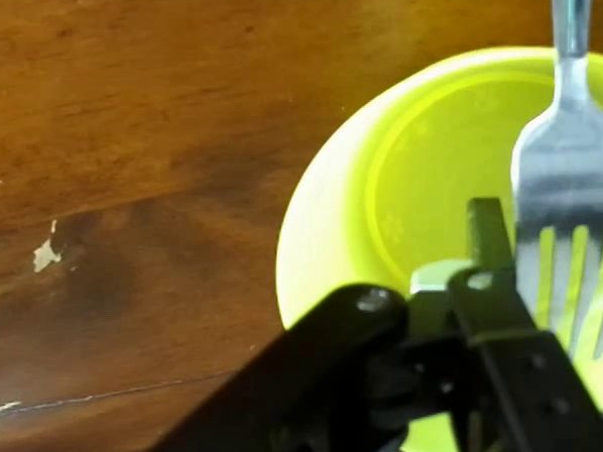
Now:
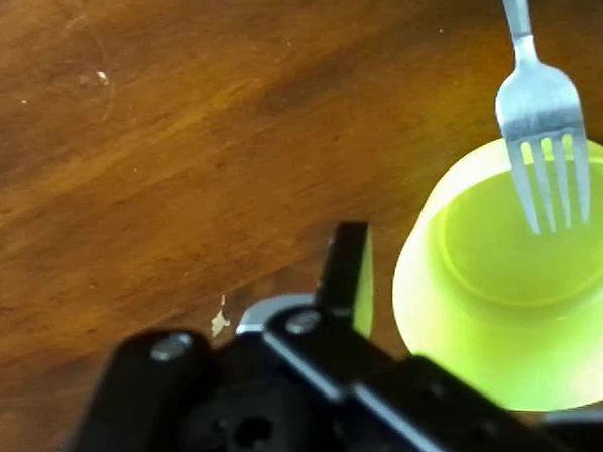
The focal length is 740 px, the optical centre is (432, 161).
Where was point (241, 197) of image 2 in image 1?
[94, 87]
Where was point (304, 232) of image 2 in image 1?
[182, 155]
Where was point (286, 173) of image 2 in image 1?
[167, 65]
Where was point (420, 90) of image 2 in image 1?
out of view
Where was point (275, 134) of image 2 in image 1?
[157, 4]
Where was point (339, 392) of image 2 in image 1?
on the gripper
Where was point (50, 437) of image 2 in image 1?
out of view
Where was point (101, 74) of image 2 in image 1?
out of view
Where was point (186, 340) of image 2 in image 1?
on the gripper
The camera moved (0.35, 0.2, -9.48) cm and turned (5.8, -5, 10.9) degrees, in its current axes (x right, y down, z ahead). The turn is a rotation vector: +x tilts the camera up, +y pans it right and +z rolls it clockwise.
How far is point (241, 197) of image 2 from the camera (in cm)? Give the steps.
Match in image 1: (94, 87)
Lens distortion: small
With the camera's turn undone = (94, 87) rotated by (-5.8, 5, -10.9) degrees = (169, 220)
Parallax in x = 169 − 241 = -72 px
Pixels from centre = 169 − 432 = -263 px
Depth = (focal length × move right − pixels from centre × move ahead) / parallax = (740 × 0.35 − (-263) × (-9.48)) / (-72) = (259 − 2493.24) / (-72) = -2234.24 / (-72) = 31.0 cm
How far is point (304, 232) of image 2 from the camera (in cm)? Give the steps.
Match in image 1: (182, 155)
Lens distortion: small
With the camera's turn undone = (182, 155) rotated by (-5.8, 5, -10.9) degrees = (261, 270)
Parallax in x = 261 − 304 = -43 px
Pixels from centre = 261 − 432 = -171 px
Depth = (focal length × move right − pixels from centre × move ahead) / parallax = (740 × 0.35 − (-171) × (-9.48)) / (-43) = (259 − 1621.08) / (-43) = -1362.08 / (-43) = 31.7 cm
